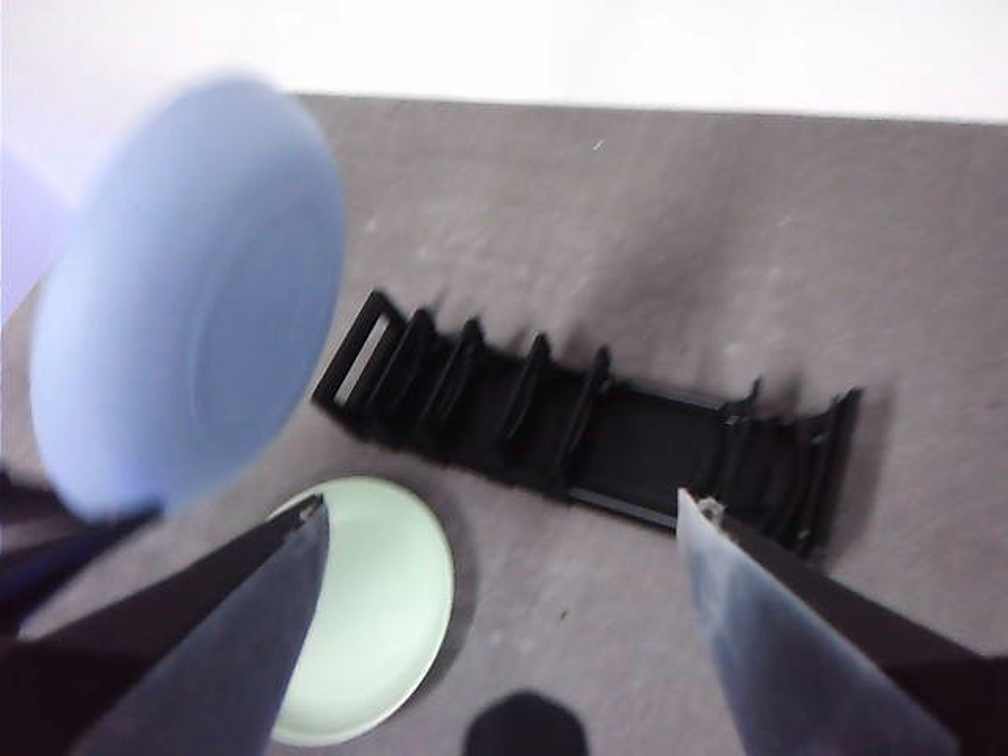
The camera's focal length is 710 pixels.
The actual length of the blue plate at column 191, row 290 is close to 19.8 centimeters.
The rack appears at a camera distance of 57.0 centimeters.
